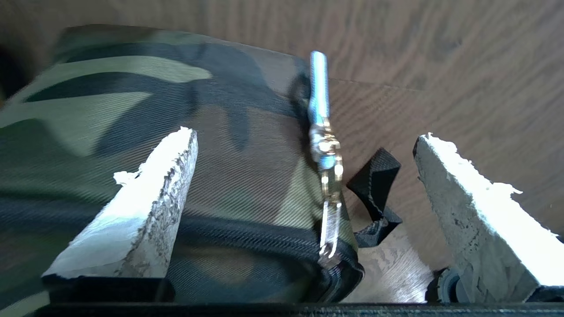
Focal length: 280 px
Tell me the distance from the camera to the point at <394, 148>. Roughly is fine.
about 0.31 meters
how far away is the point at <153, 65> from the camera in this shot
Roughly is fine.
about 0.17 meters
Is the point at <401, 219> in front of the point at <170, 59>, as seen from the camera? (Y/N)
N
I need to know which is nearer the camera, the point at <374, 82> or the point at <114, 248>.
the point at <114, 248>
Estimate the distance from the camera to the point at <262, 31>. Roughly is fine.
about 0.22 meters
Estimate the true distance between the point at <153, 65> and the point at <401, 219>. Roughly is fine.
about 0.38 meters
Work out how far the point at <374, 82> is from the point at <170, 59>. Roughly is fine.
about 0.17 meters
